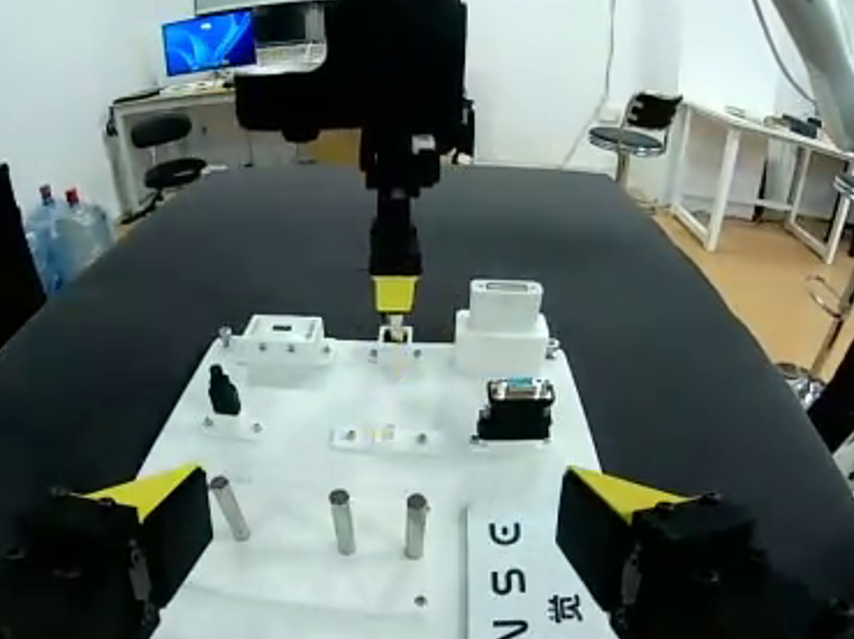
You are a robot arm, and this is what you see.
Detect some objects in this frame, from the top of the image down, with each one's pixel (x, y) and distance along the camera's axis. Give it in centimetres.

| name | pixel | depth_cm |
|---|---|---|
| computer monitor | [214, 42] | 262.5 |
| black stool | [644, 130] | 195.4 |
| black stool | [151, 135] | 199.4 |
| white plastic block | [487, 355] | 30.6 |
| metal peg | [339, 498] | 17.7 |
| metal peg | [417, 508] | 17.2 |

